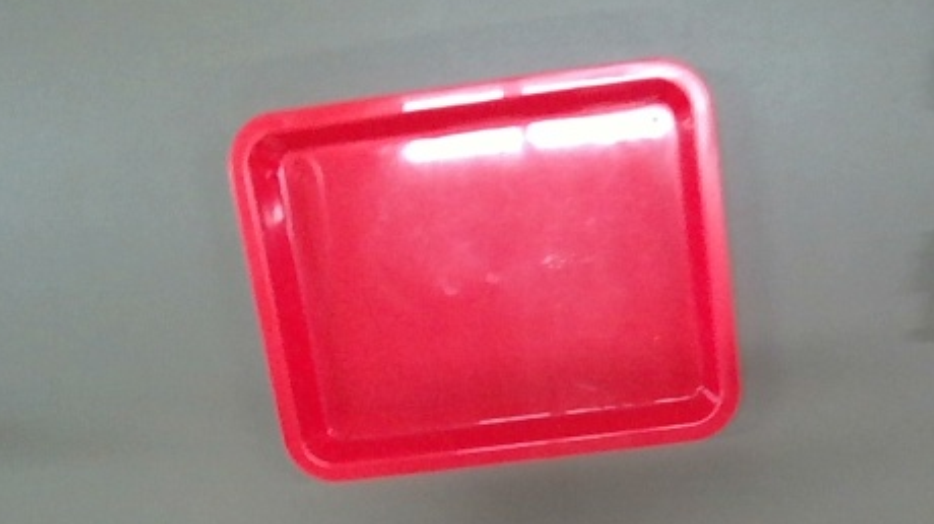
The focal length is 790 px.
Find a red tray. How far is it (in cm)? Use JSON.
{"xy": [486, 265], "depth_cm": 56.6}
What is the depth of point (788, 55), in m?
0.54
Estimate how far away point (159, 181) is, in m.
0.56
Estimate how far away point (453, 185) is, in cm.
55.6
